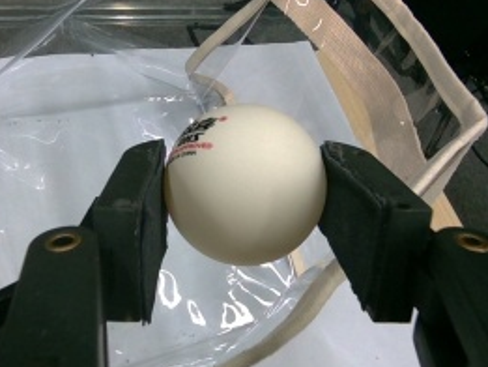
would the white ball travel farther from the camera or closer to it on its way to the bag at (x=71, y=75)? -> farther
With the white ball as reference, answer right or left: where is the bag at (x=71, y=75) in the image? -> left
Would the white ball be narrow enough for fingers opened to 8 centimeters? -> yes
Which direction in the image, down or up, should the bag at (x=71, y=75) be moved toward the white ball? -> down
